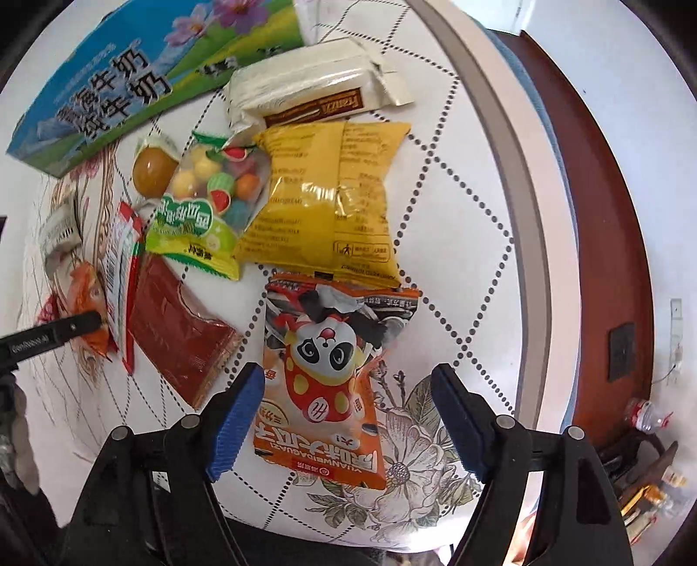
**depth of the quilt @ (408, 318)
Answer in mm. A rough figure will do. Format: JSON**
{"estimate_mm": null}

**How far do you reckon the yellow bag @ (331, 200) is from point (283, 108) in mm? A rough figure will do. Format: JSON**
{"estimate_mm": 68}

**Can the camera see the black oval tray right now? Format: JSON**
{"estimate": false}

**Locate the tabletop and estimate the distance from the camera (mm). Format: JSON**
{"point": [458, 244], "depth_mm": 122}

